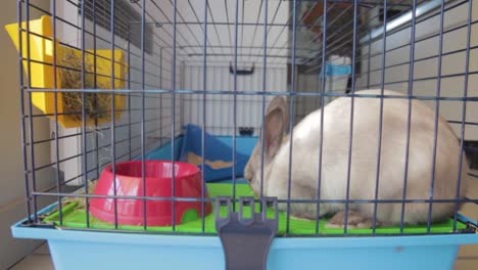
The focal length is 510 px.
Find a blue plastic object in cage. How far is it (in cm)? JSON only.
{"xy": [211, 154], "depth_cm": 121.0}
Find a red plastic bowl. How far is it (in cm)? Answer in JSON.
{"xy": [152, 189], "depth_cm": 54.9}
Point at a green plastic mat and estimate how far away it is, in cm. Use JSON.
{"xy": [209, 221], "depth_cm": 57.7}
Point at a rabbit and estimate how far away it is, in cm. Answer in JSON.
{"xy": [359, 161], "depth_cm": 59.7}
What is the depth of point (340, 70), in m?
1.186
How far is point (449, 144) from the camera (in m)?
0.589
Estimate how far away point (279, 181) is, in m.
0.654
